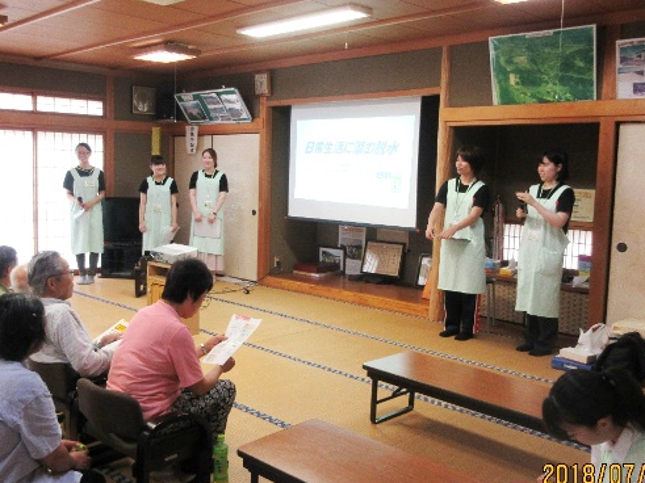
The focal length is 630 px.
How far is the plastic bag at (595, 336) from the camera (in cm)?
426.2
